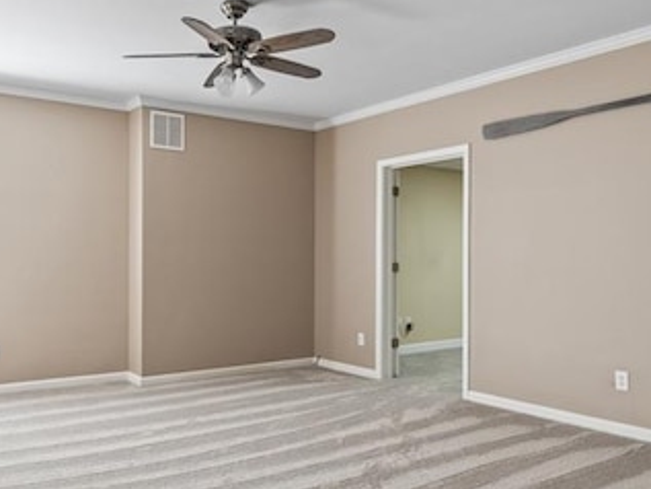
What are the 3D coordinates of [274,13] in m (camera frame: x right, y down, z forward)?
(-0.31, -1.31, 3.71)

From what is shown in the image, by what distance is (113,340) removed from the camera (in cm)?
550

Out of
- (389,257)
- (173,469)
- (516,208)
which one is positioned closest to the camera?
(173,469)

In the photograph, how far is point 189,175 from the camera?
5736mm

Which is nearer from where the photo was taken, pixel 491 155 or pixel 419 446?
pixel 419 446

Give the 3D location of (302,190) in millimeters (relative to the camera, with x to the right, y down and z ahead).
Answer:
(-256, -545, 6564)

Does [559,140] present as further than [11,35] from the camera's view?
Yes

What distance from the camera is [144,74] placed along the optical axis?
4.78 meters

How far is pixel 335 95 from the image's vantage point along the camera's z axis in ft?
18.3

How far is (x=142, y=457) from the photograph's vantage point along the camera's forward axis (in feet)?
11.4

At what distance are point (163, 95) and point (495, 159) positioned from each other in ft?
9.02

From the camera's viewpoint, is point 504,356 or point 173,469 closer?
point 173,469

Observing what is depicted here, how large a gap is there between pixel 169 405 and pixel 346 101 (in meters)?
3.04

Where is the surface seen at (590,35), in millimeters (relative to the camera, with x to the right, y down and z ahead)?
(1620, -1290, 4306)

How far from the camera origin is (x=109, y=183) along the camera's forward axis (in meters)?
5.49

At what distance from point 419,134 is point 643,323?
2.32 metres

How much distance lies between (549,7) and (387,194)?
7.97 ft

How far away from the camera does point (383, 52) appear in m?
4.47

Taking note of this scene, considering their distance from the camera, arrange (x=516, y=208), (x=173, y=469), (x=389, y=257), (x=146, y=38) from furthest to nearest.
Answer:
1. (x=389, y=257)
2. (x=516, y=208)
3. (x=146, y=38)
4. (x=173, y=469)

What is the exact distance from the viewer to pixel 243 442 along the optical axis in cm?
382

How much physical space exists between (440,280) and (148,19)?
511cm

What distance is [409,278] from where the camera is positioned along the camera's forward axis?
24.8ft

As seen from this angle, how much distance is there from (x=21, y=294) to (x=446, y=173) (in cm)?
503
